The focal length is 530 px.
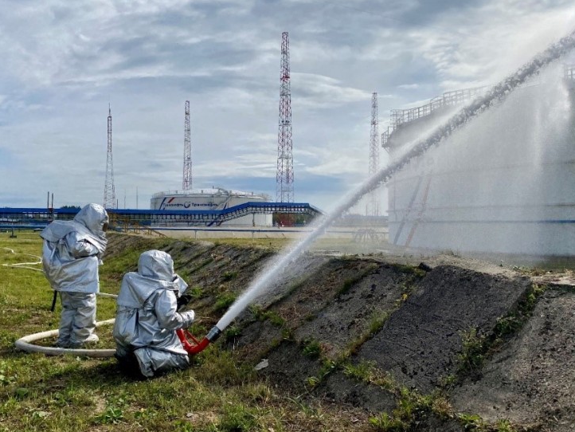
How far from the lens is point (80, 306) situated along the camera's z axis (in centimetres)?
756

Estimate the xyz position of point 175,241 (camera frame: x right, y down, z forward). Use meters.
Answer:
(-3.89, 0.90, 18.43)

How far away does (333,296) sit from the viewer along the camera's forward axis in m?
7.07

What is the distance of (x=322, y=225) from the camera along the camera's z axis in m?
8.46

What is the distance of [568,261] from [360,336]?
45.7 ft

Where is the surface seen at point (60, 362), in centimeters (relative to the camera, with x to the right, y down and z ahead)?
(-285, 183, 666)

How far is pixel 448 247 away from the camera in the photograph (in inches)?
933

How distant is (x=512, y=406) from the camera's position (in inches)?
157

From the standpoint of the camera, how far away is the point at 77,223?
783 cm

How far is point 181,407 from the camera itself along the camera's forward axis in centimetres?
501

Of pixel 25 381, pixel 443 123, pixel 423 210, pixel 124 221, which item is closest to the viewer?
pixel 25 381

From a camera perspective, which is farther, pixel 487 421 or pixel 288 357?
pixel 288 357

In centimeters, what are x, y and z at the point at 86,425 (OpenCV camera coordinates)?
(-175, 182, 463)

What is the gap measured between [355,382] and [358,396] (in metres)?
0.21

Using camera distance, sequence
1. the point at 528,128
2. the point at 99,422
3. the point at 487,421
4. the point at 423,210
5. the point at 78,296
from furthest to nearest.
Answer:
the point at 423,210
the point at 528,128
the point at 78,296
the point at 99,422
the point at 487,421

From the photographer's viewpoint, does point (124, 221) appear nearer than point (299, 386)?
No

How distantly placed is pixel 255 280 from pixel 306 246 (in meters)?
1.13

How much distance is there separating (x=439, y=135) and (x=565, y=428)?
802 centimetres

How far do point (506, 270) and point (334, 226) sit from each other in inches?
154

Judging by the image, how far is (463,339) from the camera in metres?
4.89

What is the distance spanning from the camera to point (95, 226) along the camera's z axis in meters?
7.86

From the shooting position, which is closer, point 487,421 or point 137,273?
point 487,421

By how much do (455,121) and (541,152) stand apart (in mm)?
11771
